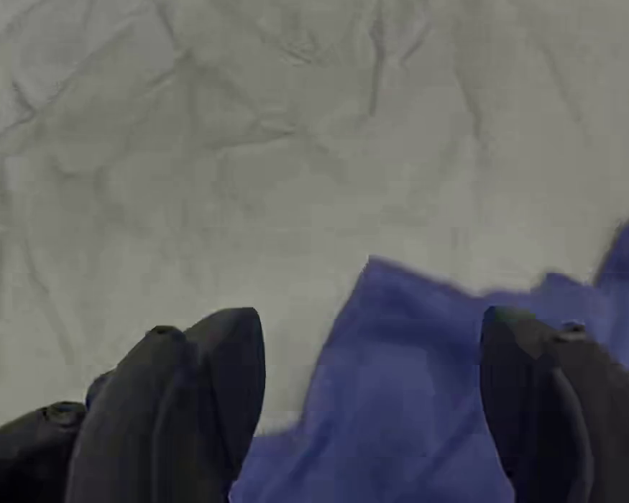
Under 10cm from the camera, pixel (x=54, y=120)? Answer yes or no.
no

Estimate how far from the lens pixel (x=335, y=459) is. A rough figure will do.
Around 16cm.

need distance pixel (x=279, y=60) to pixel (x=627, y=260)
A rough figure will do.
approx 22cm

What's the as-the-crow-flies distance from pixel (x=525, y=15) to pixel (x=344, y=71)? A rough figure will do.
About 14cm, straight-line.

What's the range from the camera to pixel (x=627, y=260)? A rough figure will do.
17cm or so.

